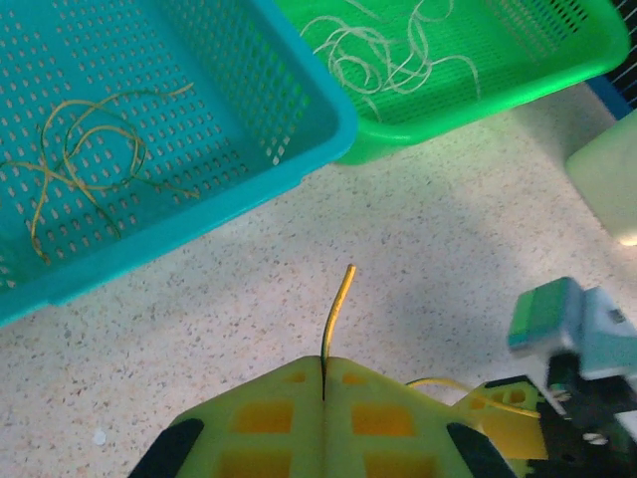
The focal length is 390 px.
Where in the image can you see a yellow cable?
[339, 303]

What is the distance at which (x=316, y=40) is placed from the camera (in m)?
0.412

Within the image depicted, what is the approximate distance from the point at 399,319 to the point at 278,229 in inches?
4.94

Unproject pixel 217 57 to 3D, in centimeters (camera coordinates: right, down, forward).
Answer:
(-8.6, -15.4, 32.8)

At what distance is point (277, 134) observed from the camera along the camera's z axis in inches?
12.02

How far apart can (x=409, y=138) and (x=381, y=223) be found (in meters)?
0.099

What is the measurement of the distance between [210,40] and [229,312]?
0.745ft

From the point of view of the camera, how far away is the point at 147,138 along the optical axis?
0.321 meters

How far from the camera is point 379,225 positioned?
0.351 m

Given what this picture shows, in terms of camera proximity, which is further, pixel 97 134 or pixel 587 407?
pixel 97 134

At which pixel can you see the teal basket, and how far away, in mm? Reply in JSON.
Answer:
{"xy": [299, 111], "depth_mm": 277}

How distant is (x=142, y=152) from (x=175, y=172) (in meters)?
0.032

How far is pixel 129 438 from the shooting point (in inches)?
9.72

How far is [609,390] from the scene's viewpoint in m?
0.132

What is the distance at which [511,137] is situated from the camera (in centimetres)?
43.5

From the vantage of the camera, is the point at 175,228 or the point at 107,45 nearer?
the point at 175,228

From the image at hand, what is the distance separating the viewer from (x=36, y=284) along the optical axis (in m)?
0.172

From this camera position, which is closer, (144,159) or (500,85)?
(144,159)

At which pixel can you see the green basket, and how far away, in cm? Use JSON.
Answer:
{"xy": [556, 39], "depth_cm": 44.2}

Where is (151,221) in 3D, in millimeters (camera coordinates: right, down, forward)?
(-128, -13, 297)
